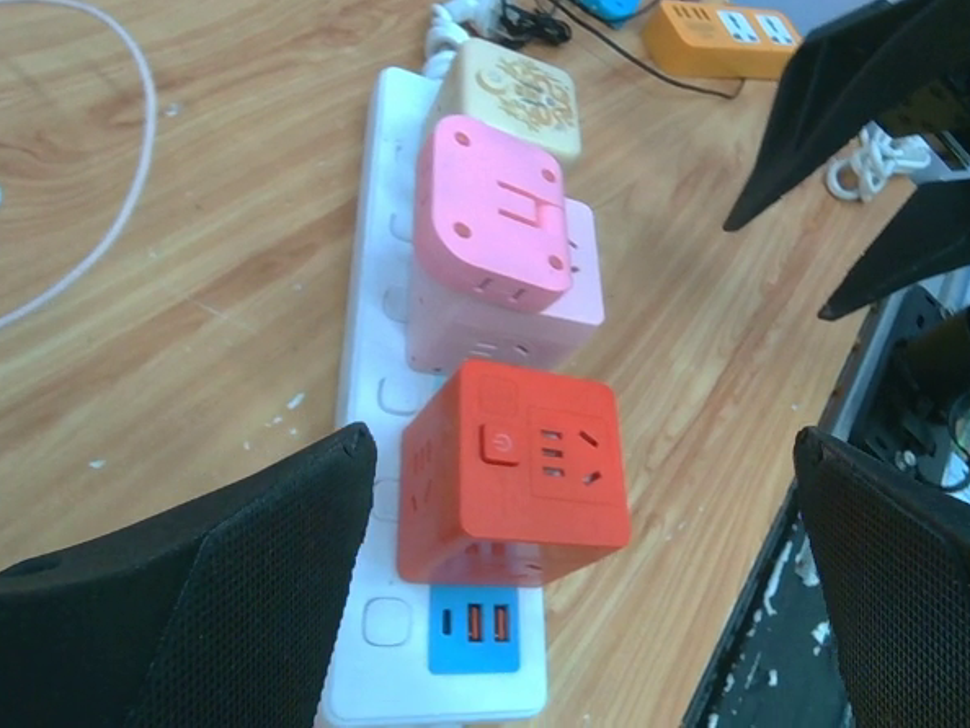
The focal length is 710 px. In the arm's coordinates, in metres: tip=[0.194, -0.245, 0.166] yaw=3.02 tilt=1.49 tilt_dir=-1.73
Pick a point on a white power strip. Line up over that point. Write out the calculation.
White power strip: at (384, 691)
Where the gripper would land: (459, 538)
Gap right in the picture ≈ -0.003 m
Gap up in the picture ≈ -0.036 m
Picture right, in the arm's axes = (cos(yaw), sin(yaw)) = (cos(3.02), sin(3.02)) = (-0.993, 0.121)
Picture up, in the arm's axes = (-sin(yaw), cos(yaw)) = (-0.121, -0.993)
Move = gap right * picture right + gap up * picture up = -0.003 * (-0.993, 0.121) + (-0.036) * (-0.121, -0.993) = (0.007, 0.035) m
New position = tip + move = (0.194, -0.245) + (0.007, 0.035) = (0.201, -0.210) m
Length of the move = sqrt(0.007^2 + 0.035^2) = 0.036 m
Lined up before the move (within 0.02 m)? 0.036 >= 0.02, so no
